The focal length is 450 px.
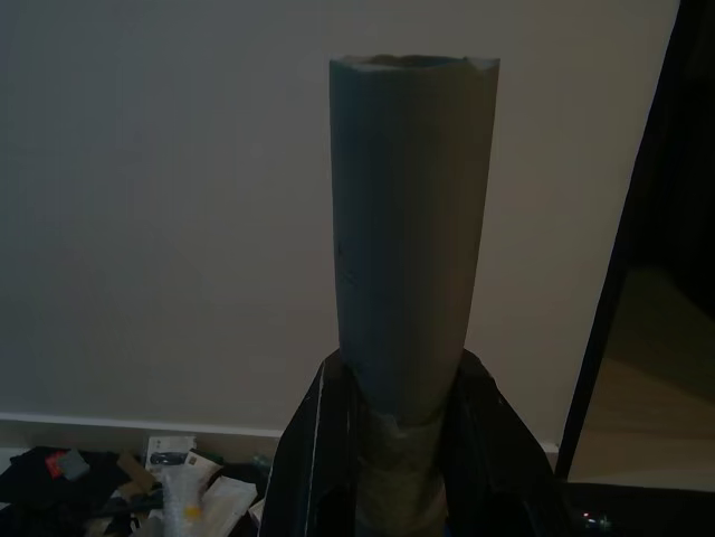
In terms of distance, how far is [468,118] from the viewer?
61mm

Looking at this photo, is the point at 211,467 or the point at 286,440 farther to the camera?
the point at 211,467

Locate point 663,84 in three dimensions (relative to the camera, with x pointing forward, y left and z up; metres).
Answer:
(0.599, -0.414, 0.235)

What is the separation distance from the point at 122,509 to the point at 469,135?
1.001 meters

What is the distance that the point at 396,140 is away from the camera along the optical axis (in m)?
0.060

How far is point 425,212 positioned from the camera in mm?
63

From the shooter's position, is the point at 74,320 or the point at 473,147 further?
the point at 74,320

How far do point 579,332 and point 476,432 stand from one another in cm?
78.3

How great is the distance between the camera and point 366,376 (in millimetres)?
78

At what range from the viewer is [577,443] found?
2.758 feet

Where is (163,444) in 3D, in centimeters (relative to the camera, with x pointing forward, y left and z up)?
(91.7, 37.9, -36.9)

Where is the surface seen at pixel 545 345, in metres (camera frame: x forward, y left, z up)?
(0.774, -0.332, -0.143)

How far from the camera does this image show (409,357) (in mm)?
74

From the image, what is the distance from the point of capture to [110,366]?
881 millimetres

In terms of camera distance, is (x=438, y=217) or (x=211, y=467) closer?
(x=438, y=217)

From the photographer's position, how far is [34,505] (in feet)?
2.561

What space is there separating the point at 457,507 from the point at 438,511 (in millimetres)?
22

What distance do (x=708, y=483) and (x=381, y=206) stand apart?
1137 mm

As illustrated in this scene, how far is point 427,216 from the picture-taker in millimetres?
64

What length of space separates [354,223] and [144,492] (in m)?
0.994

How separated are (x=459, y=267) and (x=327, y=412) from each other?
0.031 metres
